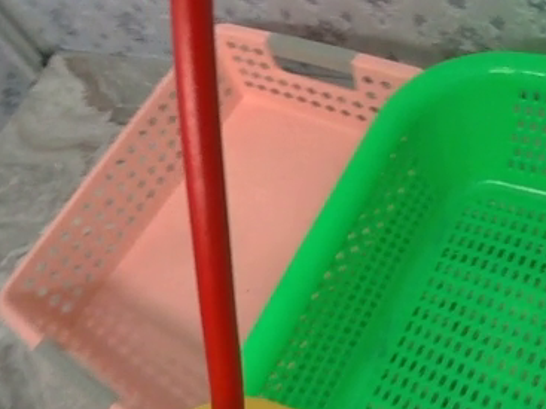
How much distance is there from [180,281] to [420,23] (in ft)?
0.903

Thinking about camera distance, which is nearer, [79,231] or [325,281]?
[325,281]

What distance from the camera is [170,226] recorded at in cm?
50.2

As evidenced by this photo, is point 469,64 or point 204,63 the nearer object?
point 204,63

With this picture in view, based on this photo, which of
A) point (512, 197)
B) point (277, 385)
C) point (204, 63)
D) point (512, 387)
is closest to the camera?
point (204, 63)

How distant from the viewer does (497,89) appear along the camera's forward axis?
364mm

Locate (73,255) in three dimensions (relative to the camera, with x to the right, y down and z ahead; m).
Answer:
(-0.161, 0.041, 0.458)

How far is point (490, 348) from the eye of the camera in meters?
0.367

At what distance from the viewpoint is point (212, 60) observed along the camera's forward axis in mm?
50

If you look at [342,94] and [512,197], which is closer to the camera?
[512,197]

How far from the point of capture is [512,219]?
0.405 metres

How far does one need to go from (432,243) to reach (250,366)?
0.167m

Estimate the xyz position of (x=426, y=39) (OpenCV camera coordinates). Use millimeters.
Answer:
(119, -129, 464)

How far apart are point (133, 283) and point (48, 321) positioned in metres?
0.077

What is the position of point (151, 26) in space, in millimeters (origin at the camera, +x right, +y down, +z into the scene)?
(-129, -189, 606)

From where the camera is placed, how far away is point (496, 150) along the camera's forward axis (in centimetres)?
40.0

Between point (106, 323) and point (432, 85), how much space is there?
0.311m

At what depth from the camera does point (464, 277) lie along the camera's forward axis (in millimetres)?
396

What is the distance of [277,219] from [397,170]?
12.7 cm

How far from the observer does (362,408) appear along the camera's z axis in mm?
371

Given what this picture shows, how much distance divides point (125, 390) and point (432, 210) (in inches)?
10.39

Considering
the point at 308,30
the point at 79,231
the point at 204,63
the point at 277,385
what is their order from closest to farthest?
the point at 204,63 < the point at 277,385 < the point at 79,231 < the point at 308,30

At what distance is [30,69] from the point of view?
750 mm
